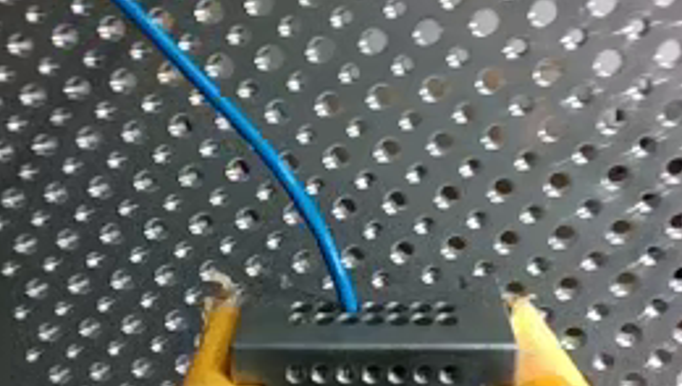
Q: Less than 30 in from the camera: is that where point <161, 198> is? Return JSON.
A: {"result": true}
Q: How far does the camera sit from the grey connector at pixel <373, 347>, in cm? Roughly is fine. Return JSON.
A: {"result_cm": 11}
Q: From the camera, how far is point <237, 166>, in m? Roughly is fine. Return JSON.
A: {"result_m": 0.32}
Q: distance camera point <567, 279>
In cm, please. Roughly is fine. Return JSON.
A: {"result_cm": 30}
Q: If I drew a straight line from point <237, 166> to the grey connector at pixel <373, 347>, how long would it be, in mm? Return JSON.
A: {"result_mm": 214}
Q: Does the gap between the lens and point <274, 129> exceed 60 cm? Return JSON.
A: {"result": false}
